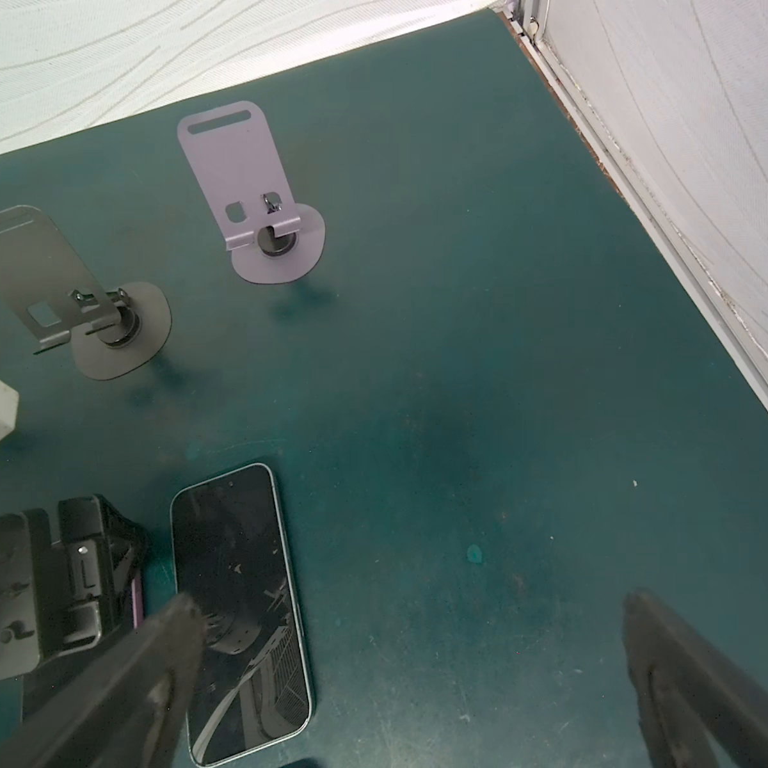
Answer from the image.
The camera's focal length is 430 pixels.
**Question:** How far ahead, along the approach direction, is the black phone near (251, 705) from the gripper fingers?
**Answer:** The black phone near (251, 705) is 7.8 centimetres ahead.

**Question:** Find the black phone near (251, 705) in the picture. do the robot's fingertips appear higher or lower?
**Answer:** In the picture, the robot's fingertips appear higher than the black phone near (251, 705).

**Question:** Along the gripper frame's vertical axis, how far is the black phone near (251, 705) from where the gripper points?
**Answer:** It's 18.1 centimetres down.

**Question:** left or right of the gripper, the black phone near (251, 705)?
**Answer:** For the black phone near (251, 705), it's left.

